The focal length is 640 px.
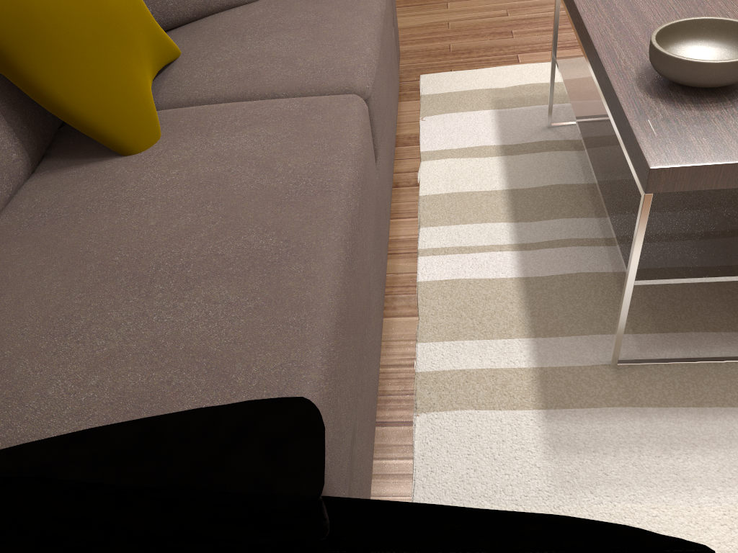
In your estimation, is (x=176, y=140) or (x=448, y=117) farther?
(x=448, y=117)

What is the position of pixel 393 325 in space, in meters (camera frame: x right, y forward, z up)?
(0.06, 1.69, -0.13)

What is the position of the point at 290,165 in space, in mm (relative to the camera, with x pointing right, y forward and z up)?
(-157, 1271, 220)

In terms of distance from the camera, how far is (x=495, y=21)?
3.06 meters

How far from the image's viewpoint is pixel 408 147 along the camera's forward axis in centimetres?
233

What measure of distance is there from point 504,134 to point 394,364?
3.62ft

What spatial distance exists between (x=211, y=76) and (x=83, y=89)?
1.33ft

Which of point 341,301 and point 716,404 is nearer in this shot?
point 341,301

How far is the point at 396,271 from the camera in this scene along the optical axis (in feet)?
6.06

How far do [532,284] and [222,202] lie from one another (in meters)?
0.92

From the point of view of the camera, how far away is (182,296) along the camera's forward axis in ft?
3.33

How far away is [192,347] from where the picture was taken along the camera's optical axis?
3.09ft

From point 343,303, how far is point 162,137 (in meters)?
0.67

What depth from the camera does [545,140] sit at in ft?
7.33

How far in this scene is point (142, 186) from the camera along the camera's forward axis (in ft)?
4.12

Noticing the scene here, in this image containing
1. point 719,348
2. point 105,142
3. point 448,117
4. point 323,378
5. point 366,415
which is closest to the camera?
point 323,378

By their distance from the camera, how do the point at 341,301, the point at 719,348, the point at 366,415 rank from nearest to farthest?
1. the point at 341,301
2. the point at 366,415
3. the point at 719,348

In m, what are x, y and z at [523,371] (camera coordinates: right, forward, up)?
(0.37, 1.52, -0.23)

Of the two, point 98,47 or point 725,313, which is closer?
point 98,47

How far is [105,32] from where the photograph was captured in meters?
1.36

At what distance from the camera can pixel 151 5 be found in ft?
5.84

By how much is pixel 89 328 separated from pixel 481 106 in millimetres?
1863

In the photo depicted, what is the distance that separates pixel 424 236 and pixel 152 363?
1149 mm
